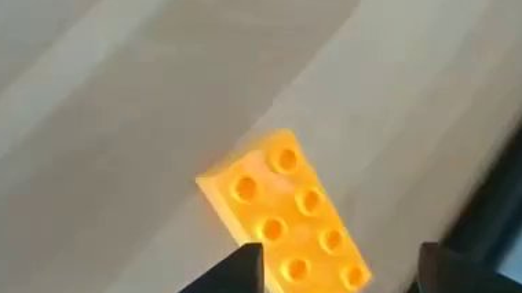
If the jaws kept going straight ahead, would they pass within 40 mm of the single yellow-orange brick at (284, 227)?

yes

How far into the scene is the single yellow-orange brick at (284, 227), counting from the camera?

155 mm

